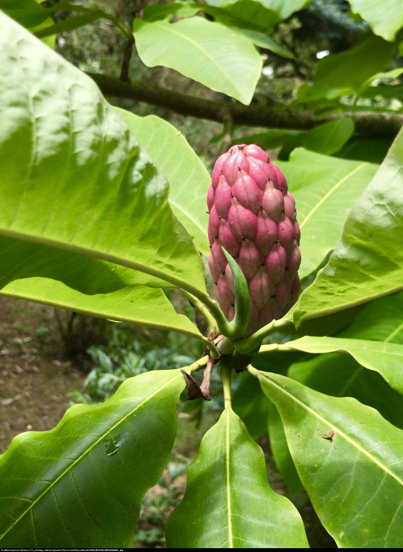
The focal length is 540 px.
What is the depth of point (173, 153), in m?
0.384
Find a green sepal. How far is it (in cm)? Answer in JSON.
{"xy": [239, 298], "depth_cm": 25.1}
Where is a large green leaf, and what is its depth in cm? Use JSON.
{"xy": [176, 172], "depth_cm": 38.0}
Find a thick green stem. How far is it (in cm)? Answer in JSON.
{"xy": [260, 335], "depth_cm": 28.2}
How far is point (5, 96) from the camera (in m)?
0.191
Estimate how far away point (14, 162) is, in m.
0.198
